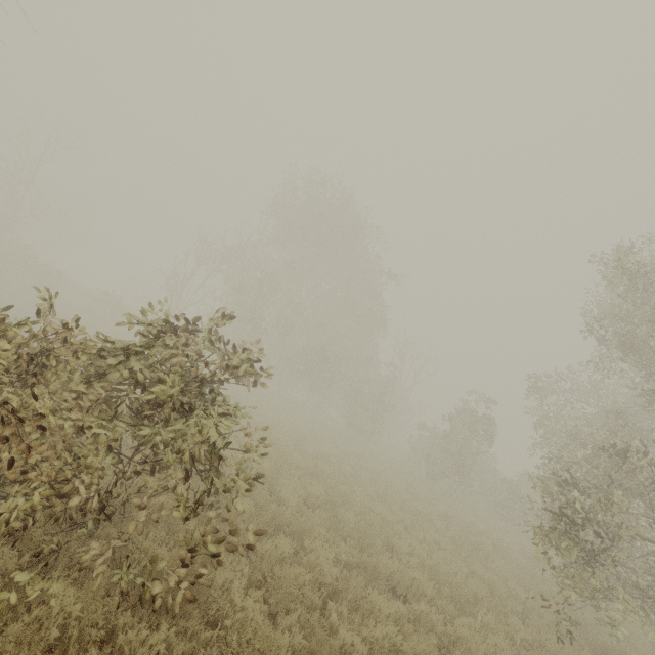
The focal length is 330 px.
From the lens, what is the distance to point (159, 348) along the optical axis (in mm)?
4129

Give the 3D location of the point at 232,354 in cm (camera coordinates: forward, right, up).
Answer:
(558, -161, -46)

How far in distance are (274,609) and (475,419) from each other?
652 inches

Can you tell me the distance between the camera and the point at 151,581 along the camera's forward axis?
411 cm

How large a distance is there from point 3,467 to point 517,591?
1201 cm

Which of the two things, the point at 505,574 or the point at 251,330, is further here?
the point at 251,330

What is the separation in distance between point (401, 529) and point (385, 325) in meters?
19.4

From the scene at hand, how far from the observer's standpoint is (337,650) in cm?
409

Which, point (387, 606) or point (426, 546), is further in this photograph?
point (426, 546)

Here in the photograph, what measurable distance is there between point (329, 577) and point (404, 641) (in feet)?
4.74

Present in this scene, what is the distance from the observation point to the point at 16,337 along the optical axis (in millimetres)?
4266

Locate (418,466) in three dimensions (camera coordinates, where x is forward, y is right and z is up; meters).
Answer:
(24.66, 6.82, -10.44)

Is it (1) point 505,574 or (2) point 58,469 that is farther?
(1) point 505,574

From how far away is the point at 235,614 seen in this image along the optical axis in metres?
4.34

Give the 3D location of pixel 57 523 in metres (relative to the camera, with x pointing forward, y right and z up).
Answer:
(3.92, -3.22, -2.34)

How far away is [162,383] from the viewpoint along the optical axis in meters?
3.97

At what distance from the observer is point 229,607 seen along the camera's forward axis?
181 inches

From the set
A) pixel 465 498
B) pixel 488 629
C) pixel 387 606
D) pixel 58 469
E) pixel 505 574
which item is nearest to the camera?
pixel 58 469

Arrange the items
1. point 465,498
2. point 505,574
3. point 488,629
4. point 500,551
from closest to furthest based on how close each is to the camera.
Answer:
point 488,629 → point 505,574 → point 500,551 → point 465,498

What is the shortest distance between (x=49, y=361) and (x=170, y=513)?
2.56 m

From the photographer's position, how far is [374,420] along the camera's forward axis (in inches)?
1050

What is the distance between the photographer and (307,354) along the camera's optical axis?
73.9 feet
